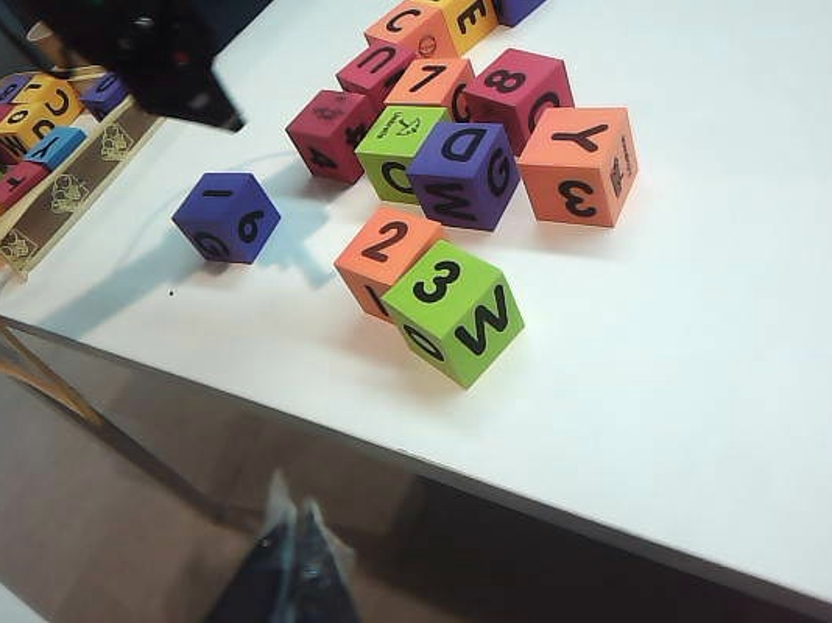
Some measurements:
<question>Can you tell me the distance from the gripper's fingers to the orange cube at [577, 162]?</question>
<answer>Something like 346 mm.</answer>
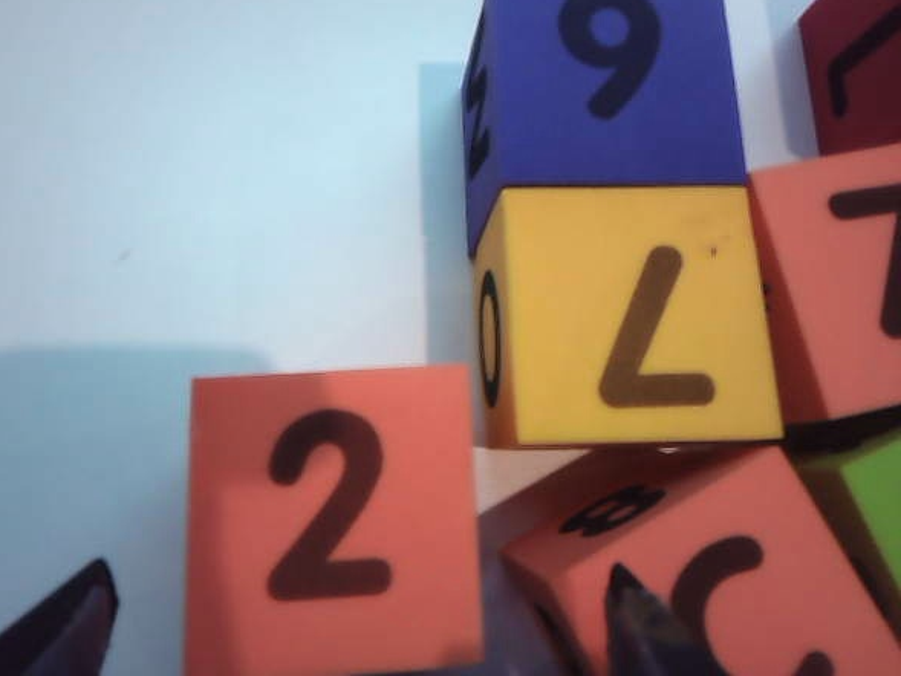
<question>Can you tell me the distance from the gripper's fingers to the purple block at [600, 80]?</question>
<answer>Something like 108 mm.</answer>
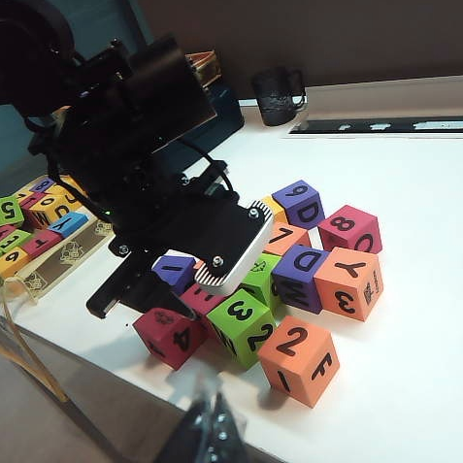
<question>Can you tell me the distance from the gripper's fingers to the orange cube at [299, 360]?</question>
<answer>Something like 303 mm.</answer>
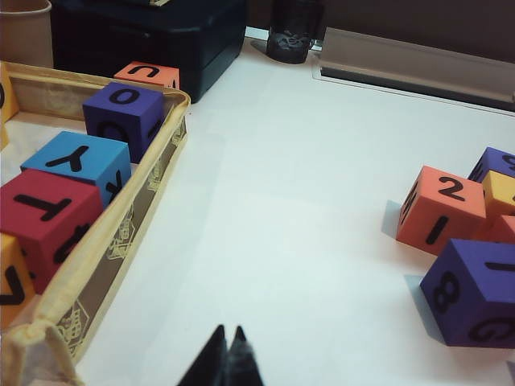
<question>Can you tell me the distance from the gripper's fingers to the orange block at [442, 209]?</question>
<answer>Something like 238 mm.</answer>
